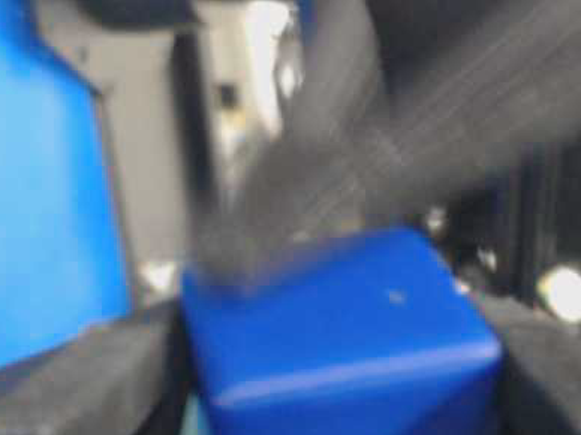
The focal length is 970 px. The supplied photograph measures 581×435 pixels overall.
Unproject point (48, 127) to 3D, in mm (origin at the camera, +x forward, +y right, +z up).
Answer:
(586, -143, 53)

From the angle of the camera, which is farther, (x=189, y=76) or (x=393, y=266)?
(x=189, y=76)

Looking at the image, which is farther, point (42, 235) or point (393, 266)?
point (42, 235)

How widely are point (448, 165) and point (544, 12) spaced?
0.034 m

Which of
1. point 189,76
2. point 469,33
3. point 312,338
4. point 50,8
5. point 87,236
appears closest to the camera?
point 312,338

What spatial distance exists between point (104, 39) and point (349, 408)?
0.520m

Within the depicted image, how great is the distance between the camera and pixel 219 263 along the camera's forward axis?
135mm

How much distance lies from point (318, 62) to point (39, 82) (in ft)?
1.429

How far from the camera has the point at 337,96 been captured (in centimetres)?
16.5

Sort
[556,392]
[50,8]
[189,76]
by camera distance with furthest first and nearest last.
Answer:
[189,76], [50,8], [556,392]

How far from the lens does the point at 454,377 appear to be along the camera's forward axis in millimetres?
120

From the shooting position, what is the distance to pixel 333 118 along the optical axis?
16.1 centimetres

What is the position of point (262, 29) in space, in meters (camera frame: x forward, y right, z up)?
(0.991, -0.027, 0.189)

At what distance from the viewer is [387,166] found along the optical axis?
0.153 meters

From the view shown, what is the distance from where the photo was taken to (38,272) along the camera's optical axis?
0.590 meters

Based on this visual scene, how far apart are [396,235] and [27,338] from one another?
47.5 centimetres

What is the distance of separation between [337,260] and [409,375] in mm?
29

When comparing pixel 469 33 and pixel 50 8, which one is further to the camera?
pixel 50 8

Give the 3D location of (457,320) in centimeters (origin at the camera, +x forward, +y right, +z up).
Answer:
(12.7, 2.2, -1.4)

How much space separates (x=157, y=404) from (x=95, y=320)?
525 mm

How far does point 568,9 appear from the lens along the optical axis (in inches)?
6.65

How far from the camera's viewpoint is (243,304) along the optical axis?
133 mm

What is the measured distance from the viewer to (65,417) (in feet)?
0.331
